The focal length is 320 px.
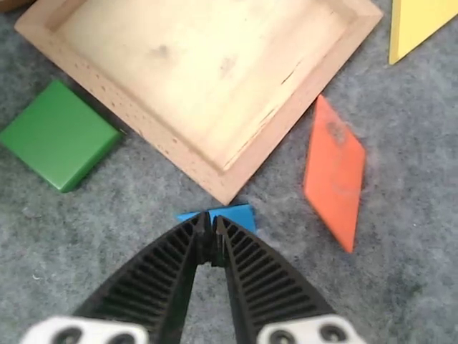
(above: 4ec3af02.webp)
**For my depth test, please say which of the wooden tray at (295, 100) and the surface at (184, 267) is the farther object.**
The wooden tray at (295, 100).

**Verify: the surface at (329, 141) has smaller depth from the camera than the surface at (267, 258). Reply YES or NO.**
NO.

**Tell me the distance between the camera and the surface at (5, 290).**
Roughly 13.9 cm.

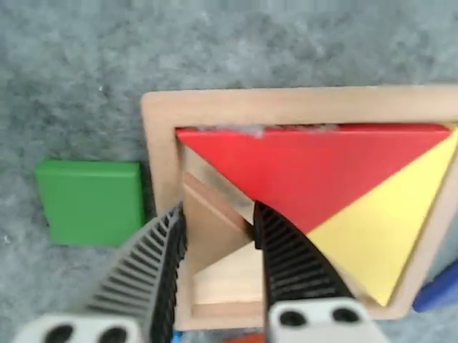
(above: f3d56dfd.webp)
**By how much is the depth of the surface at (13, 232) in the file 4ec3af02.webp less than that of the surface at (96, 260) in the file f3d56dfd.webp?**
2.6 cm.

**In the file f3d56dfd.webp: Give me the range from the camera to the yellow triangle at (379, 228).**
Roughly 15.9 cm.

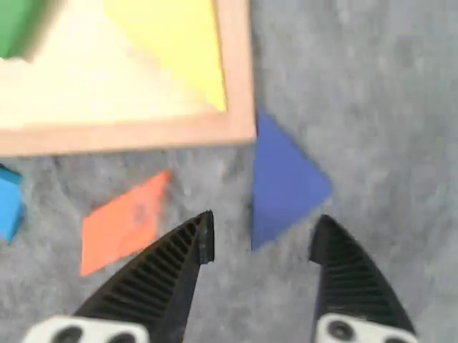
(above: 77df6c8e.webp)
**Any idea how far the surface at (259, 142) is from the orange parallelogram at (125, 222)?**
Roughly 6.9 cm.

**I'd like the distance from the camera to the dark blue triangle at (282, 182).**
Roughly 14.3 cm.

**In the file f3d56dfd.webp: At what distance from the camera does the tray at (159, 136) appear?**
Roughly 13.3 cm.

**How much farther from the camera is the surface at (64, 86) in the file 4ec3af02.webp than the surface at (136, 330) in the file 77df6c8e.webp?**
6.8 cm.

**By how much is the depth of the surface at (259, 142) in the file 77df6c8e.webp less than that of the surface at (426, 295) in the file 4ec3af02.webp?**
2.5 cm.

